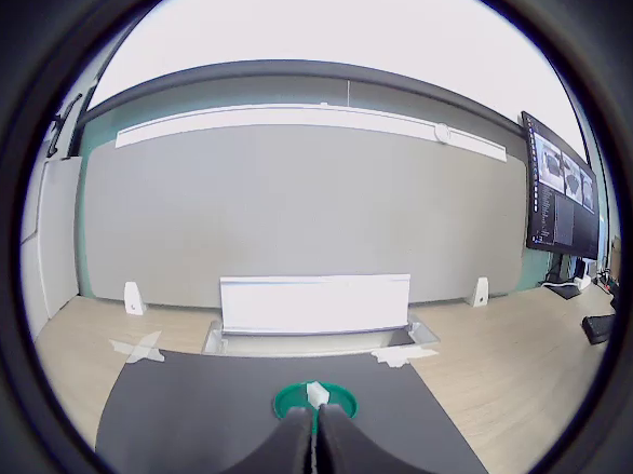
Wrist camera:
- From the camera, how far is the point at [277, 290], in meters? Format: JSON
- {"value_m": 0.477}
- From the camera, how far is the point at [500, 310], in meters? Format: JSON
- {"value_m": 0.512}
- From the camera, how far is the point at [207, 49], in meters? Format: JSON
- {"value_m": 0.400}
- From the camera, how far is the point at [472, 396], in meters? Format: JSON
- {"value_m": 0.263}
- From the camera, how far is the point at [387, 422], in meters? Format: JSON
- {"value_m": 0.245}
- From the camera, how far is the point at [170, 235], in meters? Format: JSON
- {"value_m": 0.444}
